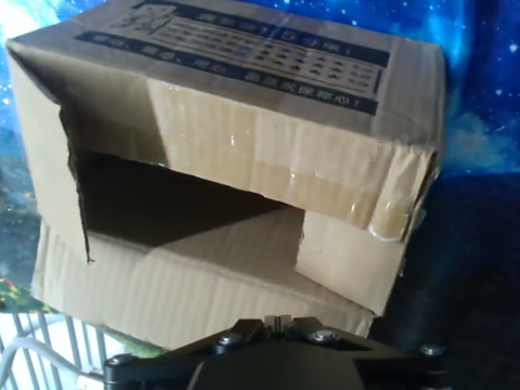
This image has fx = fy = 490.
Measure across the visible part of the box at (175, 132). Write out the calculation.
Actual size ≈ 21.1 cm
Edges: (23, 135), (442, 128)
Size in pixels = √((442 − 23)² + (135 − 128)²) = 419 px
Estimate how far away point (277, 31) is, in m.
0.292
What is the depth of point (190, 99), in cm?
22.3
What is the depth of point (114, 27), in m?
0.263
